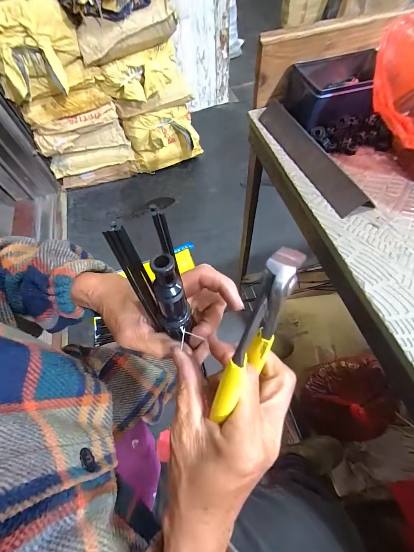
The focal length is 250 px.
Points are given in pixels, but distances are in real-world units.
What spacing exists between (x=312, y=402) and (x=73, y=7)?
1761 mm

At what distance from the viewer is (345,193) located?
31.8 centimetres

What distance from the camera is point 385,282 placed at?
0.273m

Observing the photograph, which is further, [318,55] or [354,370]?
[354,370]

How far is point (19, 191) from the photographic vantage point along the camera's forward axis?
152.7cm

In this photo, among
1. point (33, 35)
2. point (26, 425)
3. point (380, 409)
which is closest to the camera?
point (26, 425)

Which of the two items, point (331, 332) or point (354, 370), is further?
point (331, 332)

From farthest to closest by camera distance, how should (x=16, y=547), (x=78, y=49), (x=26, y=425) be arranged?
(x=78, y=49)
(x=26, y=425)
(x=16, y=547)

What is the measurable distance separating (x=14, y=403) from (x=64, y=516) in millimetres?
87

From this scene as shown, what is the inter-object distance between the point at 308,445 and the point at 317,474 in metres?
0.071

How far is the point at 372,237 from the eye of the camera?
304 mm

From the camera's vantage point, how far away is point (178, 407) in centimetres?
16.2

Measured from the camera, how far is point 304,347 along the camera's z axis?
90.6 centimetres

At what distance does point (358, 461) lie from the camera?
2.627 ft

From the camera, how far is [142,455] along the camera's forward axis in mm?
333

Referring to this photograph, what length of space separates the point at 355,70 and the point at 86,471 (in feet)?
2.184

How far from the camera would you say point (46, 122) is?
1240 millimetres

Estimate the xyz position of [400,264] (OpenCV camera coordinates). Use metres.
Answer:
(0.224, -0.013, 0.285)

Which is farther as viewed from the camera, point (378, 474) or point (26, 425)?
point (378, 474)

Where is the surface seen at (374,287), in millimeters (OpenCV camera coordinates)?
(185, 13, 272)

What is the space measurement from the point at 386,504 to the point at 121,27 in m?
1.971

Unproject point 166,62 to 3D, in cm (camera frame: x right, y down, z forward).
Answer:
(-20.9, -110.0, 126.5)

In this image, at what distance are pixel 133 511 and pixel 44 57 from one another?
1.474 metres
